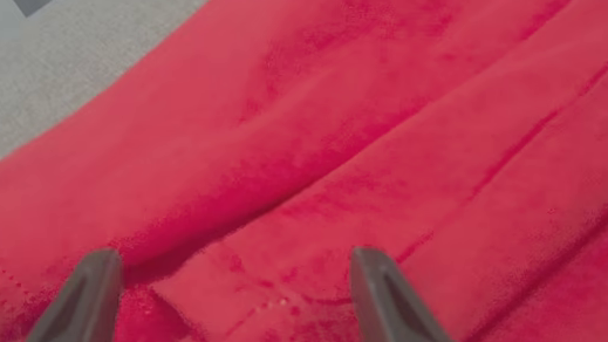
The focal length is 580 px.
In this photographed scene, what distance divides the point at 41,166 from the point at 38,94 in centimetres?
10.7

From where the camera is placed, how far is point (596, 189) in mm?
112

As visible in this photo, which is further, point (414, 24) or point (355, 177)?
point (414, 24)

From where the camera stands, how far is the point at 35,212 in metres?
0.124

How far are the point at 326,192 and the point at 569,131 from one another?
0.159 ft

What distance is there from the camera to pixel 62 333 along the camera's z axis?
79 millimetres

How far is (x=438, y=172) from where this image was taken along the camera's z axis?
0.119 metres

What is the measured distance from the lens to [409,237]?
11.4 centimetres

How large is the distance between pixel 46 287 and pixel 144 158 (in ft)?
0.123

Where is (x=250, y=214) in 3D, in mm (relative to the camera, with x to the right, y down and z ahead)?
(-12, 10, 129)

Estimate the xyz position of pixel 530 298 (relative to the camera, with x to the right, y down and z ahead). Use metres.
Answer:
(0.041, 0.024, 0.111)

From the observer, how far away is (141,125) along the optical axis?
0.480 feet

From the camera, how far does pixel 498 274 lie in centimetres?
10.7

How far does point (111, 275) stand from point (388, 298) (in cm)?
4.4

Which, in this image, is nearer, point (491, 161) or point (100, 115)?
point (491, 161)

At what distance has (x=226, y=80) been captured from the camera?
148mm

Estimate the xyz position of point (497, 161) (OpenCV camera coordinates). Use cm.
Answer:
(3.7, -0.2, 11.7)

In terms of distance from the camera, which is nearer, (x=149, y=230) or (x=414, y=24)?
(x=149, y=230)

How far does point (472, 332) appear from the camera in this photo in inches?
4.15

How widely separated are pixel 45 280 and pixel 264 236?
47 mm

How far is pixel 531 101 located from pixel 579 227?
0.089 ft
